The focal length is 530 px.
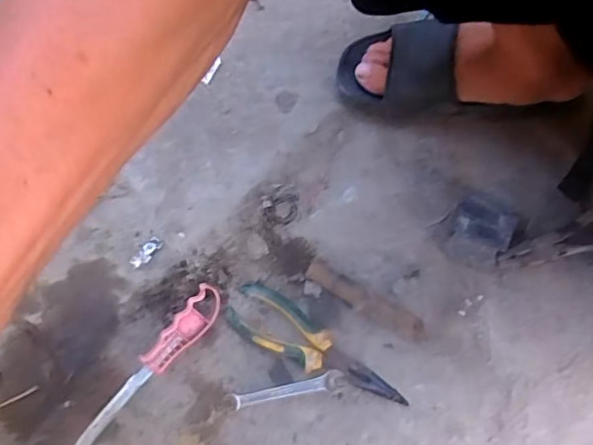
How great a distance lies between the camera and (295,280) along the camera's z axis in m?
0.558

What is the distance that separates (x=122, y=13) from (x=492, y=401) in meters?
0.486

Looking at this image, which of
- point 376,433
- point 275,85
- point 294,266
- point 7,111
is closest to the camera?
point 7,111

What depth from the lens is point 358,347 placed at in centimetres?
53.5

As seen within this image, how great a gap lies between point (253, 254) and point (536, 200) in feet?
1.025

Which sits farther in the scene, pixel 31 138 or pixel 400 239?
pixel 400 239

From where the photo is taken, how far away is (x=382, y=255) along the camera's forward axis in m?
0.565

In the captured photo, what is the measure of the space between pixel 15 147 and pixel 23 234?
2.8 cm

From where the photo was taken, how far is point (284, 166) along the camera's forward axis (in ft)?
1.965

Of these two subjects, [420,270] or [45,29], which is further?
[420,270]

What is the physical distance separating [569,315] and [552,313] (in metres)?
0.017

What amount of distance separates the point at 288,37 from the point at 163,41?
0.466 m

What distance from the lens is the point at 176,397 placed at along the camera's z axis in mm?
527

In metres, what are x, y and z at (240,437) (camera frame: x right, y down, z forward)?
(-0.054, 0.207, 0.515)

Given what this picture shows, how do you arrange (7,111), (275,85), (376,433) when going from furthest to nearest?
(275,85) → (376,433) → (7,111)

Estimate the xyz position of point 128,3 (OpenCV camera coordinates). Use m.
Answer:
(-0.059, -0.077, 0.191)

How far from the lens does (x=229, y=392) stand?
0.527 metres

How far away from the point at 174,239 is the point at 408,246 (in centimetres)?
25.0

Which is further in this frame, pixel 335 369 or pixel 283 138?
pixel 283 138

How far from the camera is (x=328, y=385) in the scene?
1.684 feet

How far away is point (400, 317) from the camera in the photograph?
528 millimetres

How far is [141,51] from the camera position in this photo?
200mm

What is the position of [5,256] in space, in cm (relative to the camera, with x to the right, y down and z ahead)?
(-9.3, 1.1, 17.3)
